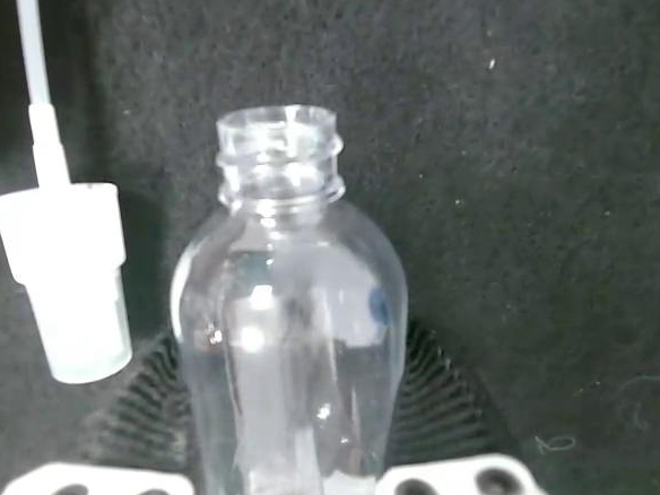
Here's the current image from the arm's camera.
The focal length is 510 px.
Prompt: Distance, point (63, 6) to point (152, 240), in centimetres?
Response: 5.2 centimetres

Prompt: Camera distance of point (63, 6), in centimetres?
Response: 10.6 centimetres

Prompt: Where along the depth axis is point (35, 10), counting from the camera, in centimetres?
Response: 10.1 centimetres

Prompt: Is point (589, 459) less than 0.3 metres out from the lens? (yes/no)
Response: Yes

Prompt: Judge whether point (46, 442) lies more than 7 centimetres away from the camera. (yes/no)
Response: Yes

